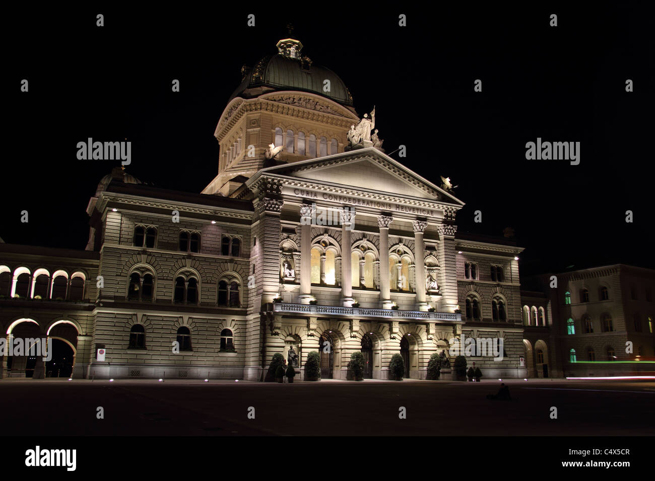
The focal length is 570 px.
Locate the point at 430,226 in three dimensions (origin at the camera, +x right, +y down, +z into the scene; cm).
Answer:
(973, -136, 5369)

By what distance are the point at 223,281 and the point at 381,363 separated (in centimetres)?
1469

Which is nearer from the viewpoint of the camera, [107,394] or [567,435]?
[567,435]

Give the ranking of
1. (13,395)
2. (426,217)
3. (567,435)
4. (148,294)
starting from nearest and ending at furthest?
(567,435) → (13,395) → (148,294) → (426,217)

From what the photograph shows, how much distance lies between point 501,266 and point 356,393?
38.7m

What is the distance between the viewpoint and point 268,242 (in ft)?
147

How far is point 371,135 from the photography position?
53125mm

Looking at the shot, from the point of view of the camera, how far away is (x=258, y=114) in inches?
2261

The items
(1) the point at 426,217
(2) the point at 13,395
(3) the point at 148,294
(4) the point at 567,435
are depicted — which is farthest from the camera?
(1) the point at 426,217

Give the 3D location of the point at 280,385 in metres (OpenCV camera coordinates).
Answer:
(-2.98, 9.16, 35.78)

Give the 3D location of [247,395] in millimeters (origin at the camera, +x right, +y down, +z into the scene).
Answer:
(-3280, 6385, 23234)

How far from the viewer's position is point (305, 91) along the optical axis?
59625 millimetres

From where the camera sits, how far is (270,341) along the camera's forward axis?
42.6 meters

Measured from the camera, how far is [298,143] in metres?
58.6

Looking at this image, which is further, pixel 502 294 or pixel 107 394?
pixel 502 294

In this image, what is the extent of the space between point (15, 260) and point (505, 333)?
150 feet

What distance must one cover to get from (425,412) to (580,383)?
3288 cm

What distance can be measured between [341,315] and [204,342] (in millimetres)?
11009

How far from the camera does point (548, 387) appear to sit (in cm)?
3488

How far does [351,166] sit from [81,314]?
25177 millimetres

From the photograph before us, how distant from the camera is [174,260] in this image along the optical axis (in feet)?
145

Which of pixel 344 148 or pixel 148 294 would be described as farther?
pixel 344 148

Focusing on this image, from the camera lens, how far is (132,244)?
4281cm
